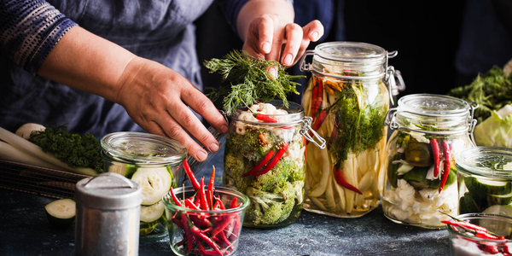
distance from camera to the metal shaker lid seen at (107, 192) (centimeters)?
62 centimeters.
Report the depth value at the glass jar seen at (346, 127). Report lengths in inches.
32 inches.
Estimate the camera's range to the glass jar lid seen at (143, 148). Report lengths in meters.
0.76 meters.
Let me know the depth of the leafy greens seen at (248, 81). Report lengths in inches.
31 inches.
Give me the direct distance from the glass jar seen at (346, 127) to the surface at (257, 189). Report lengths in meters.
0.15 meters.
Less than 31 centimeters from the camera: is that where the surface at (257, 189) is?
Nope.
